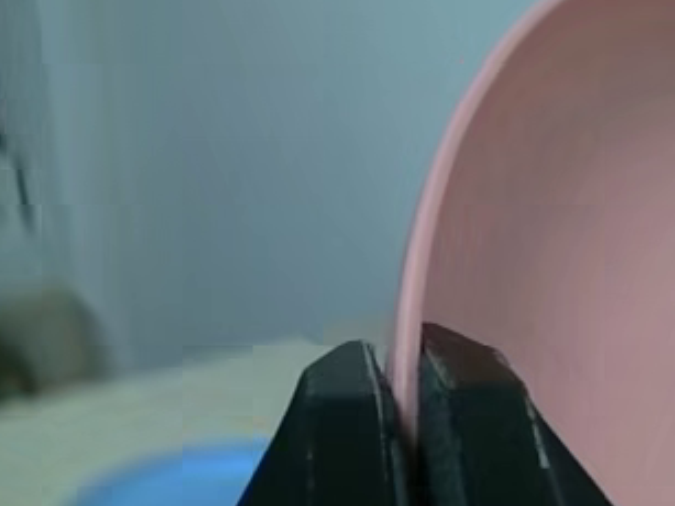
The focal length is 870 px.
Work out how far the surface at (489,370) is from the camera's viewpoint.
78 mm

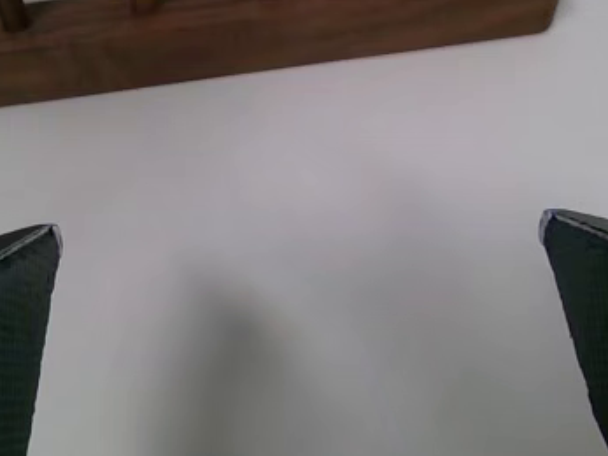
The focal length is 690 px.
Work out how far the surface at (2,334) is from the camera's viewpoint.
75 mm

